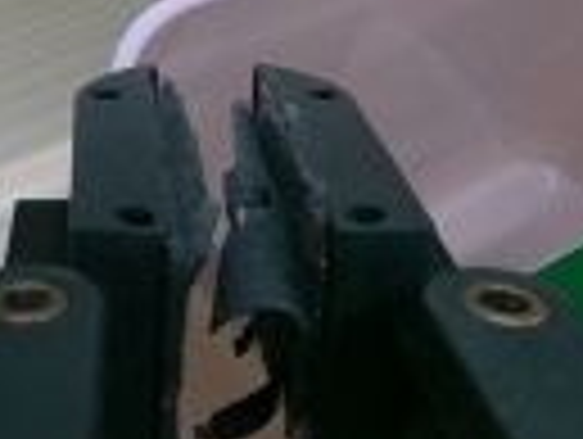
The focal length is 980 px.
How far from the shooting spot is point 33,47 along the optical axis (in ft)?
0.953

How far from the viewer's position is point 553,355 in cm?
7.1

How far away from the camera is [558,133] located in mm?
279

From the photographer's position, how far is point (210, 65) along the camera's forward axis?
0.442 ft

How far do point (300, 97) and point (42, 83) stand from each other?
0.200m

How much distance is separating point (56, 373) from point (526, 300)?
34 mm

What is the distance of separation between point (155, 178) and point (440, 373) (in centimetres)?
2.9

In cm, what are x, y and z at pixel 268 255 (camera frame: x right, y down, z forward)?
(-0.2, 0.3, 8.7)

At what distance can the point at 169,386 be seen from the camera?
0.265ft

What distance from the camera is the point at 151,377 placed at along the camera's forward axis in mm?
81

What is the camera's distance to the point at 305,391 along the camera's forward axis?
0.271 feet

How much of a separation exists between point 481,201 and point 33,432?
23.1 cm

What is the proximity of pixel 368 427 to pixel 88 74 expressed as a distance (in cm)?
22.7

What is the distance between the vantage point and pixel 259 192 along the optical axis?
94 mm

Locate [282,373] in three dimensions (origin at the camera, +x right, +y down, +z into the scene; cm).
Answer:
(-0.1, 1.3, 8.6)

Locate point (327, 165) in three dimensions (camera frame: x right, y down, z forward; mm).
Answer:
(3, -5, 87)

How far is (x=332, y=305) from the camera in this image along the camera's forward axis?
3.09 inches

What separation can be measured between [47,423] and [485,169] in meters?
0.223
